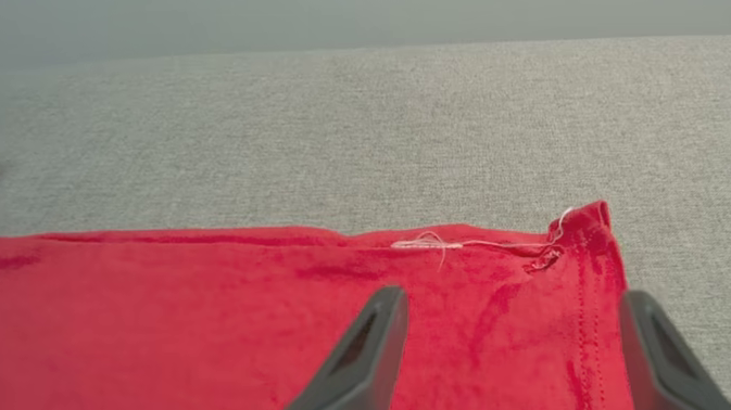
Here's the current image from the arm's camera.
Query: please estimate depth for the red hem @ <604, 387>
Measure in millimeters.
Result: Maybe 141 millimeters.
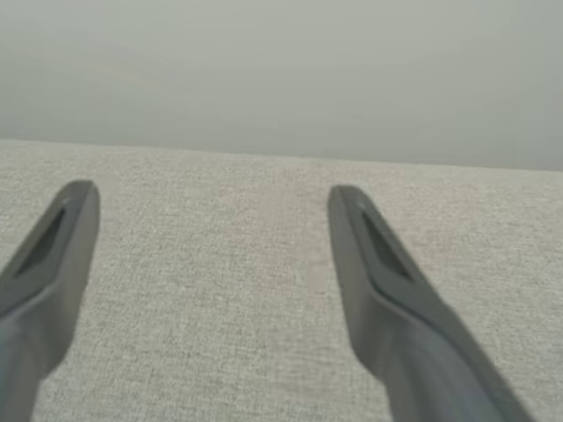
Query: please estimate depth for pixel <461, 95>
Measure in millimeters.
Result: Maybe 530 millimeters.
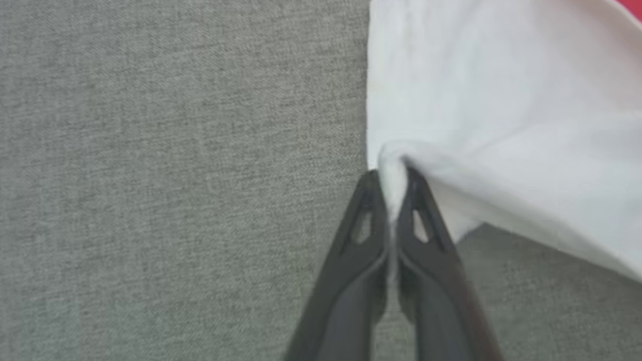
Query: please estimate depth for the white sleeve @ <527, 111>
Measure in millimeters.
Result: Maybe 139 millimeters.
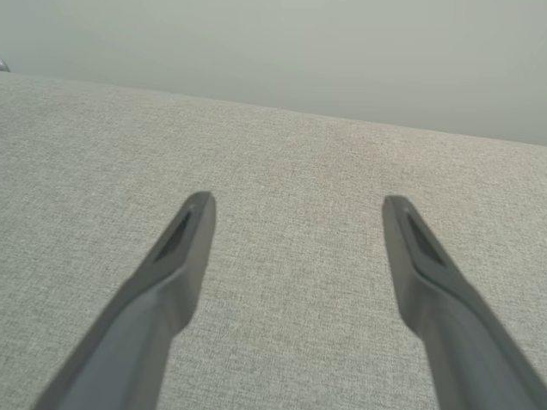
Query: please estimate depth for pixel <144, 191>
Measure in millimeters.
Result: Maybe 310 millimeters.
